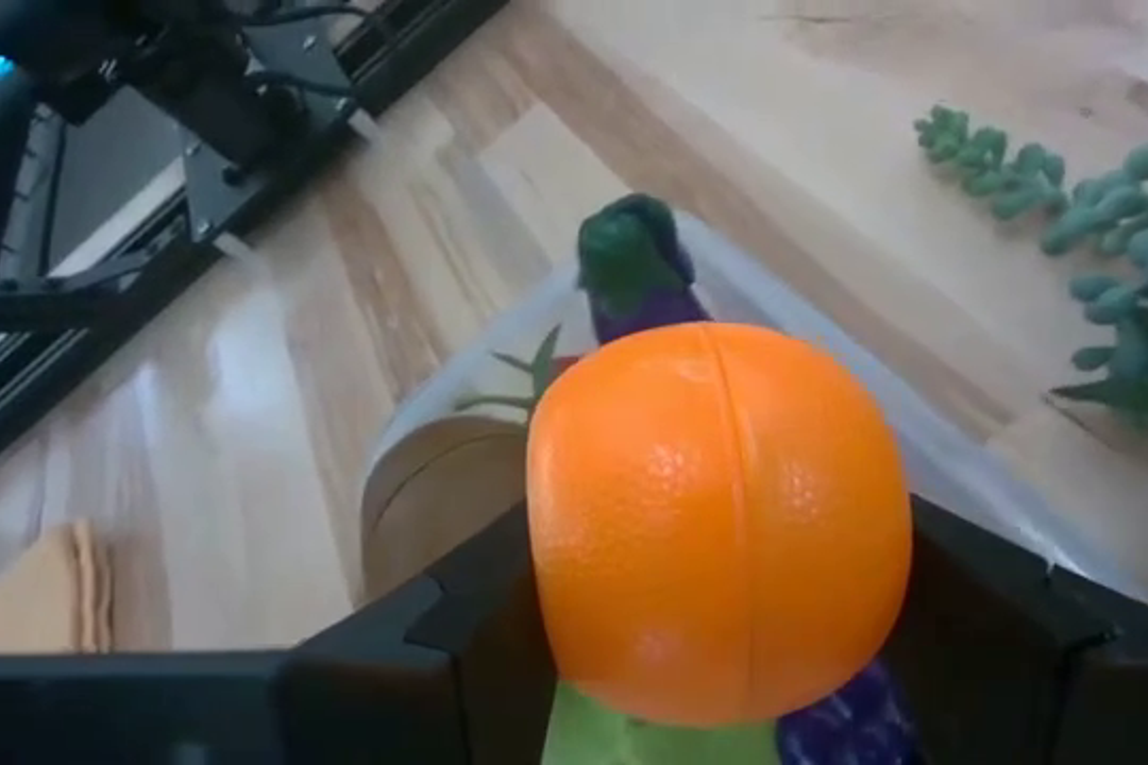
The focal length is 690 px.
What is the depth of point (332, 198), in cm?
39.2
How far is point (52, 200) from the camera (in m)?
3.30
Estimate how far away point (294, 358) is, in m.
0.34
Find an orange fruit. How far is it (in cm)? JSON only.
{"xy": [719, 502], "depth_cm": 7.1}
